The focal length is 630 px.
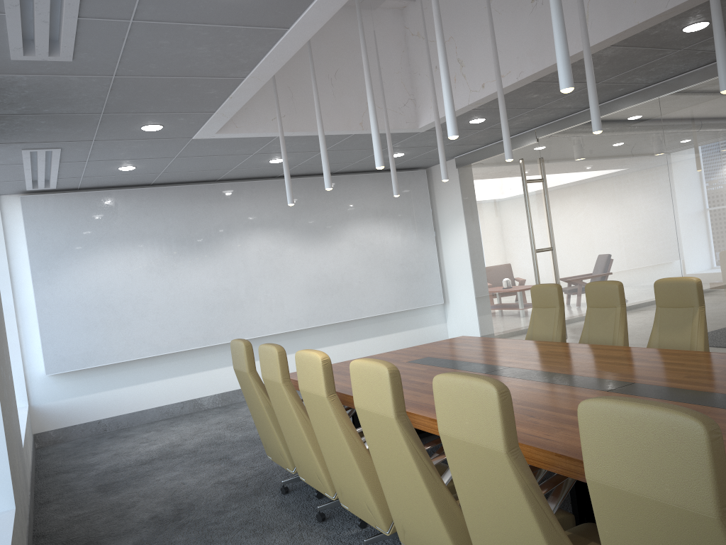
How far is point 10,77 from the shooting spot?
4.35m

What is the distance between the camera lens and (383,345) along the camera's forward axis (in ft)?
36.7

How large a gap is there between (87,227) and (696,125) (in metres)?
7.89

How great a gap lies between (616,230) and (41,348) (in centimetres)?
780

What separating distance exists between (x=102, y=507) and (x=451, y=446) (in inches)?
176

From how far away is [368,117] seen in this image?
7.62 meters

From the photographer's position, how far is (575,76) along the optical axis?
648 centimetres

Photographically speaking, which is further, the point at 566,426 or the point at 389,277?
the point at 389,277

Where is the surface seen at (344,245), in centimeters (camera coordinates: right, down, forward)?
(-31, -45, 1071)

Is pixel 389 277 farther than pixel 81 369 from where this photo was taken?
Yes

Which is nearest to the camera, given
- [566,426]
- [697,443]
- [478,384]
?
[697,443]

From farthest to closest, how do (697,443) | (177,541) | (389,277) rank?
(389,277) → (177,541) → (697,443)

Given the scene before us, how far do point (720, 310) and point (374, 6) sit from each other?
5.25m

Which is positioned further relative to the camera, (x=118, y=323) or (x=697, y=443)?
(x=118, y=323)

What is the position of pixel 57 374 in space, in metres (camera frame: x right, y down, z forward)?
(-4.27, 1.42, 8.81)

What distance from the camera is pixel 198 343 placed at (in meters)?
9.50

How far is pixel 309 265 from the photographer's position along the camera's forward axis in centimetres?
1039

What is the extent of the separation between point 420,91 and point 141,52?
14.0 ft

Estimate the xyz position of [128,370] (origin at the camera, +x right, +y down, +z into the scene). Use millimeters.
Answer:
(-3439, 1441, 9228)

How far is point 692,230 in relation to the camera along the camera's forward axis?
7.17 meters

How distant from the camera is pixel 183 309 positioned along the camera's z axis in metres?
9.43

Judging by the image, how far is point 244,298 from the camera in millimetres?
9866

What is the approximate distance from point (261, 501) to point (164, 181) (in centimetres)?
551
